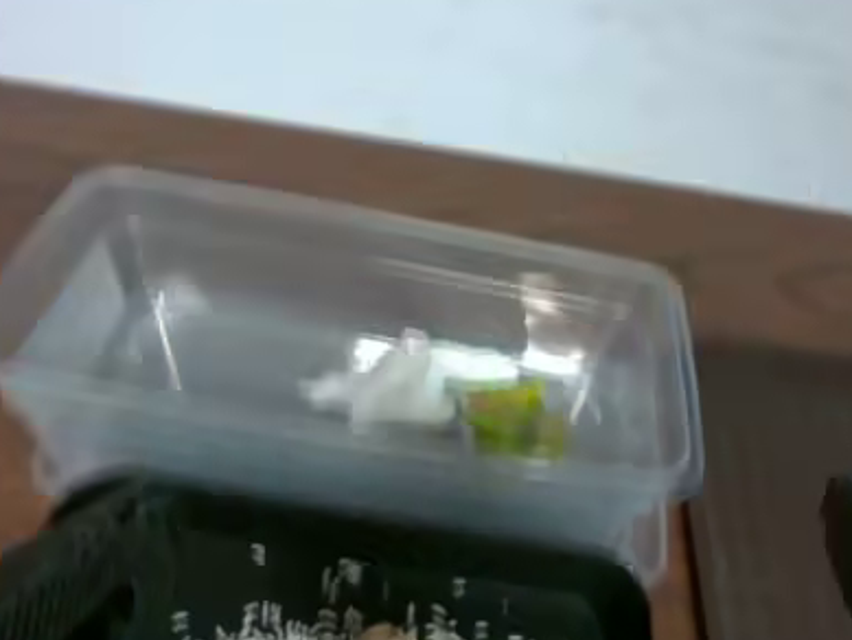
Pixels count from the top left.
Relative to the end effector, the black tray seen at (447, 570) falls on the left.
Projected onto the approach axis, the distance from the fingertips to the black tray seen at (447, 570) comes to 176 mm.
